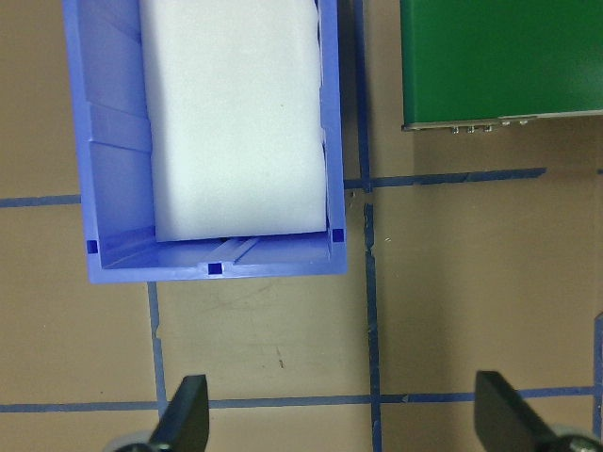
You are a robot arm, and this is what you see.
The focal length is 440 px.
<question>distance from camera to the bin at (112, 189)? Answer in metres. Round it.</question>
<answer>Roughly 0.36 metres.</answer>
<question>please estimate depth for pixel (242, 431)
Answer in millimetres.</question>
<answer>It's roughly 493 millimetres from the lens.</answer>
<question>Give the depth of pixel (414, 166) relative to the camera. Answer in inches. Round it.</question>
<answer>I'd estimate 18 inches.</answer>
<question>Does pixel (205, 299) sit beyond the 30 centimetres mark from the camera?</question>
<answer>yep</answer>
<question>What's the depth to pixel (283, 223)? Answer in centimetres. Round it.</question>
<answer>Around 43 centimetres.</answer>
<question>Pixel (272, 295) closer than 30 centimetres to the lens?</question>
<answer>nope</answer>
